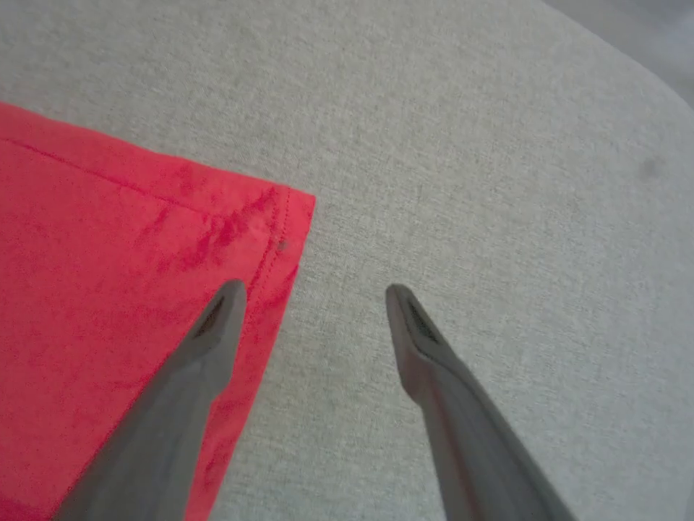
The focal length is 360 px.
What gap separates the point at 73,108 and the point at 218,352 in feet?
0.440

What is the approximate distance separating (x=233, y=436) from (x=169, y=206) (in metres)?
0.098

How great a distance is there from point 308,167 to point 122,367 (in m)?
0.115

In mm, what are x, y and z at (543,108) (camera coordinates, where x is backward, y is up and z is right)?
(-224, 90, 115)

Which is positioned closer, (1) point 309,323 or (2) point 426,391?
(2) point 426,391

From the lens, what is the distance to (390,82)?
0.189 meters

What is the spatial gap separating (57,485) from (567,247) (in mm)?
262

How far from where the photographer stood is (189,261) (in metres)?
0.141

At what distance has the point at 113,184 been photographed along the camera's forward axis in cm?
13.5

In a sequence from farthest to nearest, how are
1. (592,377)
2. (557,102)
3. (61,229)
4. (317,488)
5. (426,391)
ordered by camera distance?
(557,102)
(592,377)
(317,488)
(61,229)
(426,391)

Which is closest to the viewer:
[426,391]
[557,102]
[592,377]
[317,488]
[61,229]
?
[426,391]

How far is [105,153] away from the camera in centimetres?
13.5

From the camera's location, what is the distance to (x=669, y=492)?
0.214 m

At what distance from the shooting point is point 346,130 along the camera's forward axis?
0.176 m

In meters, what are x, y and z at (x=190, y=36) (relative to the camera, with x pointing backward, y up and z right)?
(-0.157, 0.105, -0.073)

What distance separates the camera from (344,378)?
158mm

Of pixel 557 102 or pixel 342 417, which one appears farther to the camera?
pixel 557 102

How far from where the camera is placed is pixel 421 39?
0.202m

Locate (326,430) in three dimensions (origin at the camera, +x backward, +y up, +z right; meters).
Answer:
(-0.153, -0.073, -0.009)

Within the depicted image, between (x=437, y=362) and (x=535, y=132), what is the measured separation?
0.620 feet

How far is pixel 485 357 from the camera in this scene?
0.599ft

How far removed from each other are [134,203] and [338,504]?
0.502ft

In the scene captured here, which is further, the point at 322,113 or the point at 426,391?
the point at 322,113
